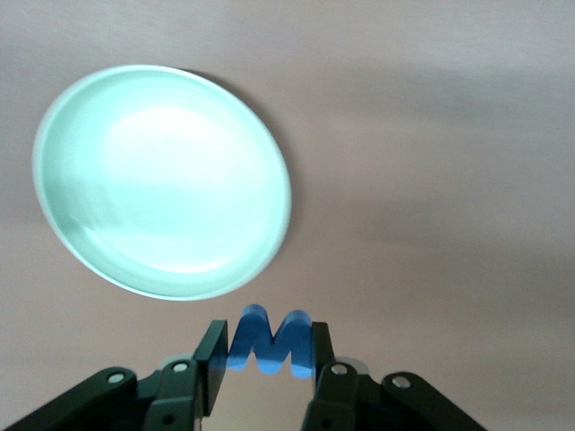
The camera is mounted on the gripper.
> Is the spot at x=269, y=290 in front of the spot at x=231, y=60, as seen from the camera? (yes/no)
No
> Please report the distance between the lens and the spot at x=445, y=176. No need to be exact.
0.30 meters
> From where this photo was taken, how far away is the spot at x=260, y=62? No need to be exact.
0.26 meters
